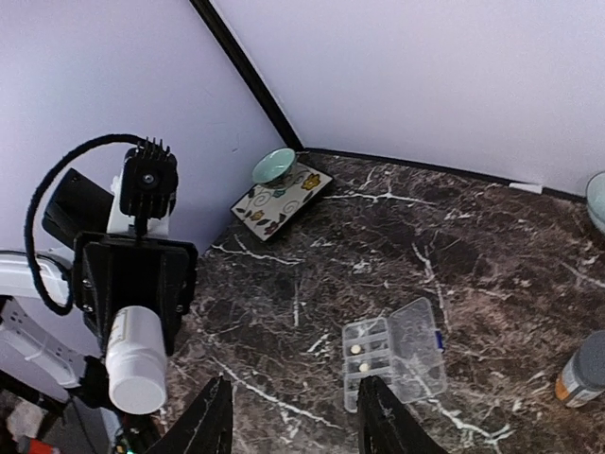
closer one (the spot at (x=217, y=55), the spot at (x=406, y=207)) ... spot at (x=406, y=207)
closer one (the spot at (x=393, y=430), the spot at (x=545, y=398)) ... spot at (x=393, y=430)
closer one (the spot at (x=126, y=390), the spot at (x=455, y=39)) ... spot at (x=126, y=390)
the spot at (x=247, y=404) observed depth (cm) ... 44.5
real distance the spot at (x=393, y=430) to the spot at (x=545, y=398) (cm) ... 35.4
